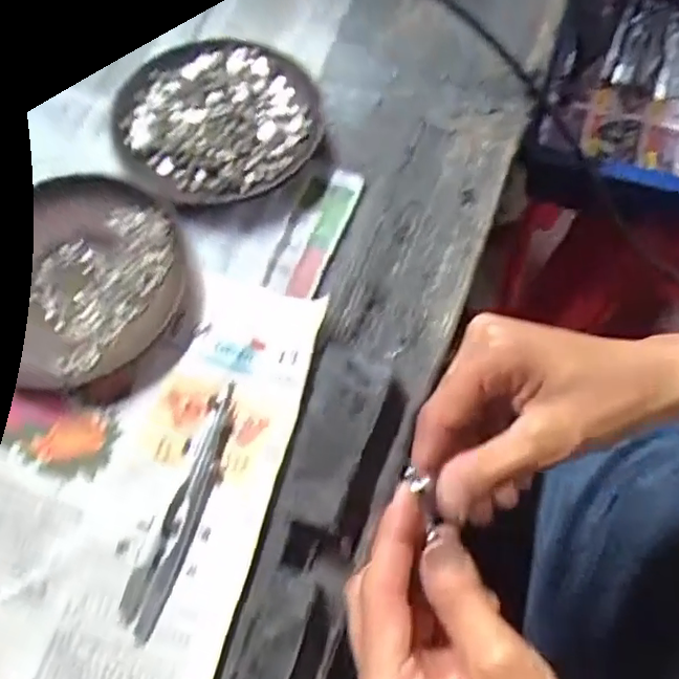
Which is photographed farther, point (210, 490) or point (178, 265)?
point (178, 265)

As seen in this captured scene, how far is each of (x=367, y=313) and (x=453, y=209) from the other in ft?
0.25

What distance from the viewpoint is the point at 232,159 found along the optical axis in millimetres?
348

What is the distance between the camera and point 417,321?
33.3 centimetres

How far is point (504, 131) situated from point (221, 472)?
244mm

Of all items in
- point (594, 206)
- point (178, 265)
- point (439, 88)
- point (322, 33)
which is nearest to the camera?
point (178, 265)

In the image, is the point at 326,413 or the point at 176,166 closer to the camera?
the point at 326,413

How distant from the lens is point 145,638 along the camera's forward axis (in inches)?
10.79

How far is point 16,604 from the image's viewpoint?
0.28 metres

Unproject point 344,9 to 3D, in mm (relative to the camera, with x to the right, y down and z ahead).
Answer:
(3, -211, 416)

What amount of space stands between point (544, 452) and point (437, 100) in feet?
0.70

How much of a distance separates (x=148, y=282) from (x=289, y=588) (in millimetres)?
161

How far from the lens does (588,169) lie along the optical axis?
1.527ft

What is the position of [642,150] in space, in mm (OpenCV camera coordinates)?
(254, -158, 544)

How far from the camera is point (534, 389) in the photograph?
0.866 feet

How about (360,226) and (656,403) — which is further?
(360,226)

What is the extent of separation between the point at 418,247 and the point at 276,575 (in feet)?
0.58

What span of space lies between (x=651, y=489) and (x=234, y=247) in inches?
11.29

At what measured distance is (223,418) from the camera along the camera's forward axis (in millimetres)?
308

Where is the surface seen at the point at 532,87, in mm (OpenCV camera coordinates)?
(113, -148, 382)

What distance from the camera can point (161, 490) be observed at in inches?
11.80

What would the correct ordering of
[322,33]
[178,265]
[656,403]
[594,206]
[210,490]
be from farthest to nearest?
1. [594,206]
2. [322,33]
3. [178,265]
4. [210,490]
5. [656,403]

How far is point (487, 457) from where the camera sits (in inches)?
10.13
